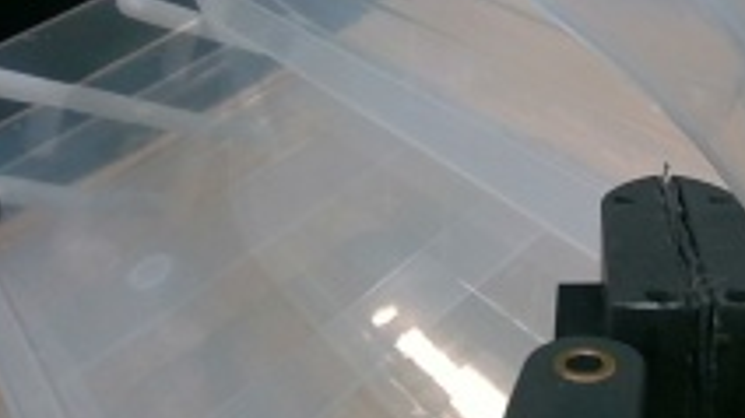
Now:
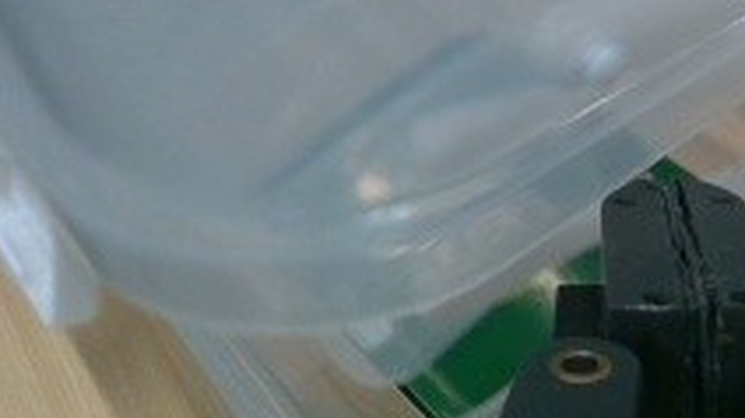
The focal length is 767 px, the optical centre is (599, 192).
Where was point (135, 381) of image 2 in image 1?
out of view
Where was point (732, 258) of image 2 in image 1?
on the gripper
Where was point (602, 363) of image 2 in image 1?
on the gripper
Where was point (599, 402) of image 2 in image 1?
on the gripper
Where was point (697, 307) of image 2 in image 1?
on the gripper
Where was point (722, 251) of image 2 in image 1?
on the gripper
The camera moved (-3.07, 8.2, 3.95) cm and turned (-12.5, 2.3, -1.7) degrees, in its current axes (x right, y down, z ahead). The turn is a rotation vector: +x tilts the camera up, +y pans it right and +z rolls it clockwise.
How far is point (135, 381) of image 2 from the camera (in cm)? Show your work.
Match in image 1: out of view, so can't triangulate
Estimated depth ≈ 24.2 cm
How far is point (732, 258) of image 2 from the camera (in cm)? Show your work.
Match in image 1: it moves with the camera, so can't triangulate
Estimated depth ≈ 9.1 cm
